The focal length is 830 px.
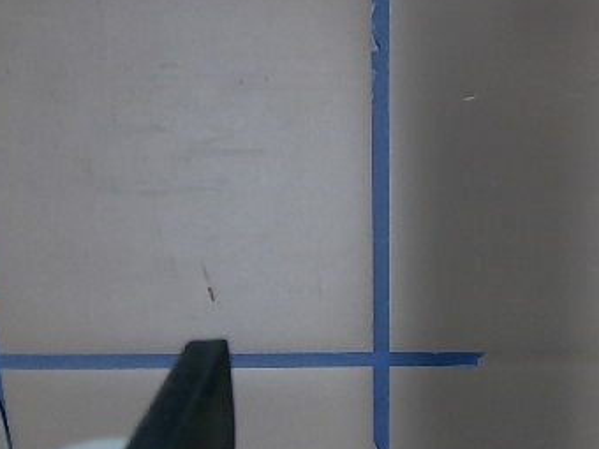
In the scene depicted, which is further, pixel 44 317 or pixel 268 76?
pixel 44 317

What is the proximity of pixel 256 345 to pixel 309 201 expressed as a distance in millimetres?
99

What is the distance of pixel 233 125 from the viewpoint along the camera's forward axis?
47.4 centimetres

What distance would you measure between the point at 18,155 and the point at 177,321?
0.435ft

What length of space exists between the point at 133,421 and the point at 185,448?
441 mm

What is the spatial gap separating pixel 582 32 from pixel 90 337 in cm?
34.2

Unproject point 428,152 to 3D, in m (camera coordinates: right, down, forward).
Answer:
(0.073, -0.041, 0.465)

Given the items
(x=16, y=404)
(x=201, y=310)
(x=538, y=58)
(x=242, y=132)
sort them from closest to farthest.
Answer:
(x=538, y=58), (x=242, y=132), (x=201, y=310), (x=16, y=404)

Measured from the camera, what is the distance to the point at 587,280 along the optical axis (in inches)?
18.88

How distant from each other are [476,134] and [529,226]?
0.06 m

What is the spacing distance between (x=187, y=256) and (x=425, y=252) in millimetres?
140

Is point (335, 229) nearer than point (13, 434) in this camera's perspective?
Yes

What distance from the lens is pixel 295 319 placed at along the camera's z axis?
510 millimetres

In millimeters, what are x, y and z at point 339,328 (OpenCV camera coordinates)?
(25, 63, 509)

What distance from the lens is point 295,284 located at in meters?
0.50

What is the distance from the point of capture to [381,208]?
0.48 metres

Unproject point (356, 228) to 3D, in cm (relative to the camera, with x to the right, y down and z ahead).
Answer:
(3.4, 0.2, 48.5)

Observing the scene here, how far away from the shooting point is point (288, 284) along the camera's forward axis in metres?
0.50

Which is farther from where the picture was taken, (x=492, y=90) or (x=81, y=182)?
(x=81, y=182)

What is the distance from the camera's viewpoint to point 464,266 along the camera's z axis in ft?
1.59

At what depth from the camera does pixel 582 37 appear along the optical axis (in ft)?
1.42

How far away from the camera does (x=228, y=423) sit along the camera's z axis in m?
0.15

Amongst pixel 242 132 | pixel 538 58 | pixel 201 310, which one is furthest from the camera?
pixel 201 310
